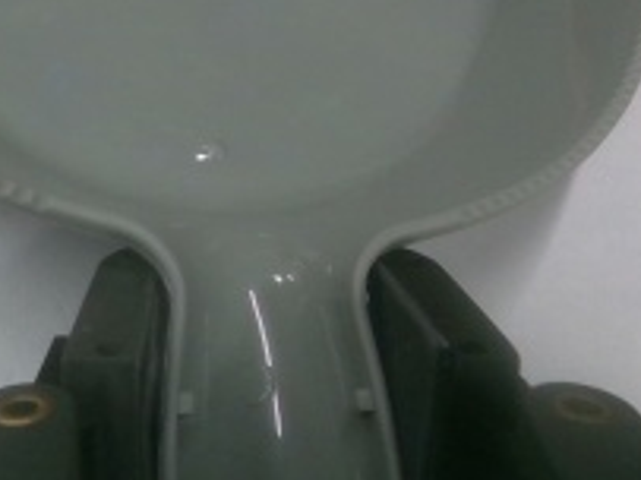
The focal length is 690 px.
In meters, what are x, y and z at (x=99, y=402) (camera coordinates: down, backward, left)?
(0.017, -0.069, 0.023)

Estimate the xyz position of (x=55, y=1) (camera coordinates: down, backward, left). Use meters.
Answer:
(-0.049, -0.134, 0.054)

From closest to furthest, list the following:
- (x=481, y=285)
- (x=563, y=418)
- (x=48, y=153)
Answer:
1. (x=563, y=418)
2. (x=48, y=153)
3. (x=481, y=285)

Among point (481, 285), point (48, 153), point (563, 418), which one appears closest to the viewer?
point (563, 418)

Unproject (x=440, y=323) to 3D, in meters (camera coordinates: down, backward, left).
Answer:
(0.009, -0.080, -0.013)

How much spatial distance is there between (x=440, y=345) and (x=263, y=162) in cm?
6.3

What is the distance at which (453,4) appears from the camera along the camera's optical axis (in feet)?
0.561

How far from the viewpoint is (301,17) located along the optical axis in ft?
0.510

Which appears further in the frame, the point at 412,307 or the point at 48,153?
the point at 48,153

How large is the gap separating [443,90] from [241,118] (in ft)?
0.152

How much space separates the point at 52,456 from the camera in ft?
0.192

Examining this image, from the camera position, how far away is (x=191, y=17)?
0.472ft

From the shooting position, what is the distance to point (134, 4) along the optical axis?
140mm

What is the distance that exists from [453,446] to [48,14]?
0.365 ft

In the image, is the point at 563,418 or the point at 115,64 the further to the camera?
the point at 115,64

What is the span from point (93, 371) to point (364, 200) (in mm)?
65

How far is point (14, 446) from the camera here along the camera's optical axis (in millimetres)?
59

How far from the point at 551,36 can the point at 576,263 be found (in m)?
0.049

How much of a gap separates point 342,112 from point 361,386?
0.072m

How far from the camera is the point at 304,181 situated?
0.128 meters

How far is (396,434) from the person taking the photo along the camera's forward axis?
8.3 centimetres

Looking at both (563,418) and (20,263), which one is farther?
(20,263)

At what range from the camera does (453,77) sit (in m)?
0.157
